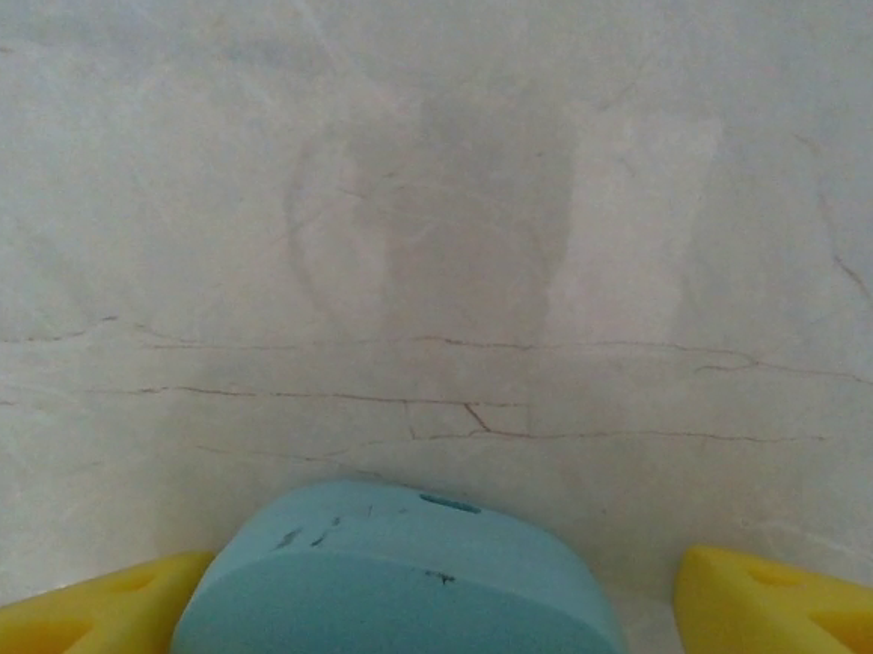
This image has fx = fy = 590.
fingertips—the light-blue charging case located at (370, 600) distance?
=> 31 millimetres.
